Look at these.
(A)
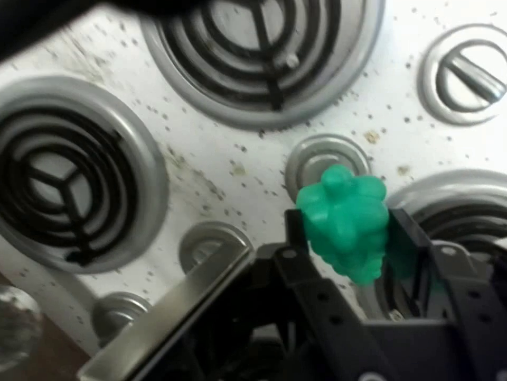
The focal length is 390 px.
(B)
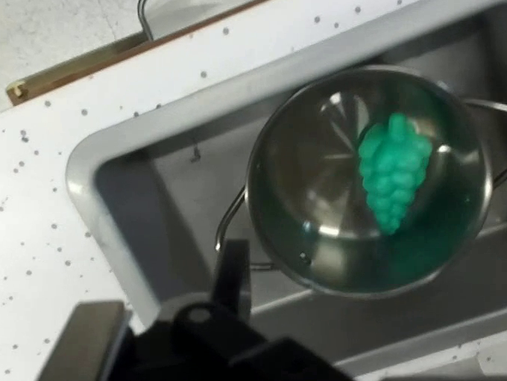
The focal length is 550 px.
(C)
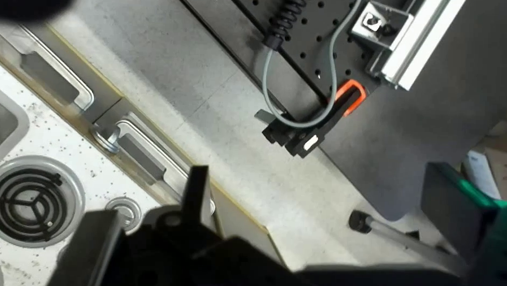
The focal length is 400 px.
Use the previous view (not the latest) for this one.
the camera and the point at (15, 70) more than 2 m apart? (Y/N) N.
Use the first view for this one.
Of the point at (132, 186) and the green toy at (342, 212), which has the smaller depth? The green toy at (342, 212) is closer to the camera.
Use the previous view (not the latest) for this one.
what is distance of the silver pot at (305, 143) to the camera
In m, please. Depth: 0.299 m.
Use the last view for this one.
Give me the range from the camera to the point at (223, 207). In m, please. The depth is 1.028 m.
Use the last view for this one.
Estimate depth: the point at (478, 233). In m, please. Looks like 0.127 m.
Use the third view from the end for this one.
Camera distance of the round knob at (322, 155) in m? 0.227 m from the camera.
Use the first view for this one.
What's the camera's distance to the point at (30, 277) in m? The camera is 0.303 m from the point at (30, 277).
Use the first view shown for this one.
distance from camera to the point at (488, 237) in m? That's 0.215 m.
